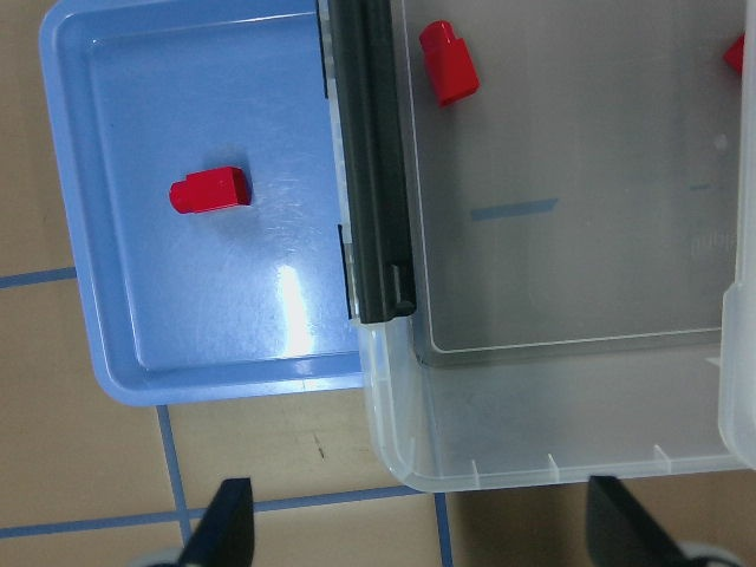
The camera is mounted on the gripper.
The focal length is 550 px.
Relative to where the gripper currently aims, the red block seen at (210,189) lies 15 centimetres left and 10 centimetres up.
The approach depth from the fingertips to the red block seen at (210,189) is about 29 centimetres.
